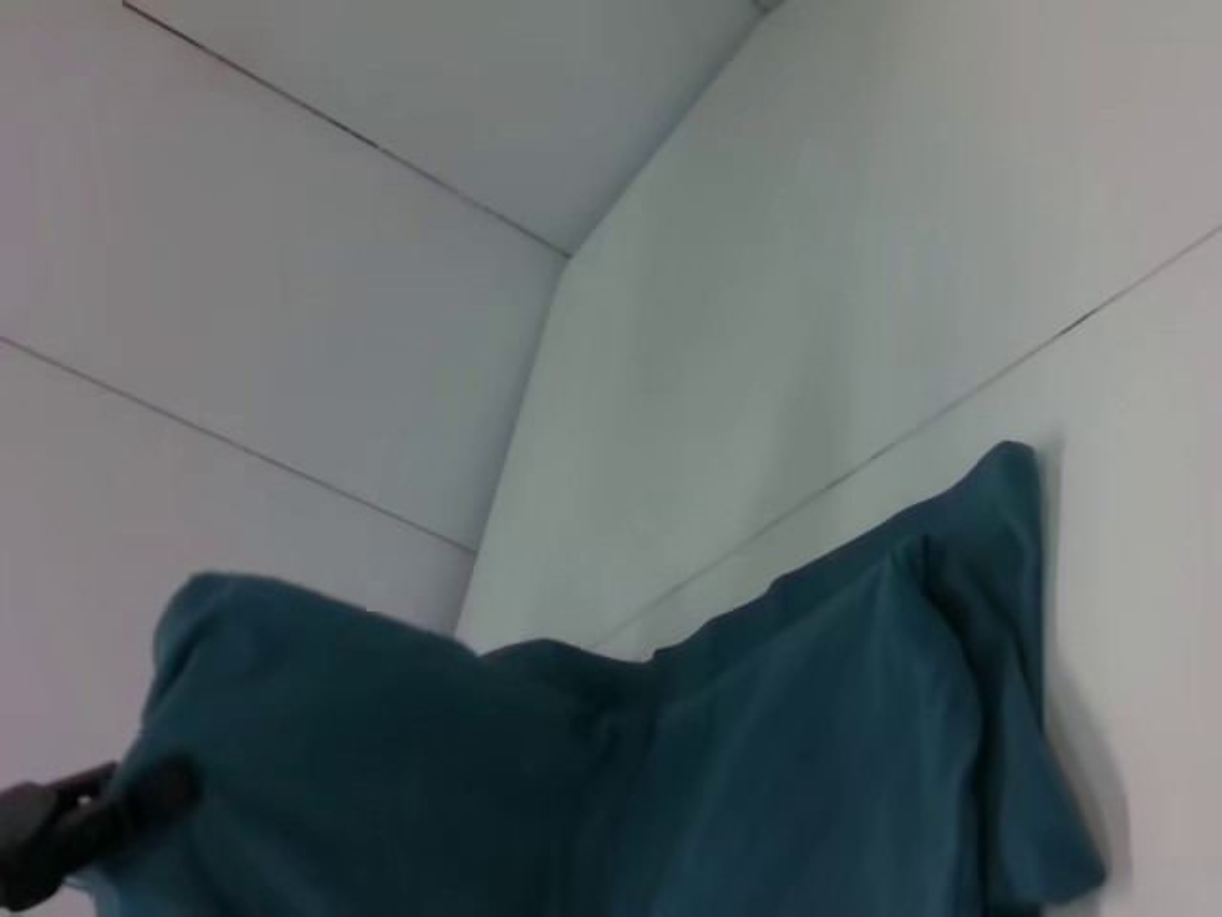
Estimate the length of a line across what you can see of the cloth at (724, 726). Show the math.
Real size: about 32.5 cm
Opposite edges: (191, 814), (1041, 675)
Size in pixels = sqrt((1041 - 191)^2 + (814 - 675)^2) = 861 px
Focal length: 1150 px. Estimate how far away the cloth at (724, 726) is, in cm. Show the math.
Distance = focal length * real size / size in pixels = 1150 * 32.5 / 861 = 43.4 cm
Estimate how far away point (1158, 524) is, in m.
0.36
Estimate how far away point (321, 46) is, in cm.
110.9
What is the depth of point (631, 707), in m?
0.59
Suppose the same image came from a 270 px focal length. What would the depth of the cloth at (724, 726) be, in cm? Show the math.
Distance = focal length * real size / size in pixels = 270 * 32.5 / 861 = 10.2 cm
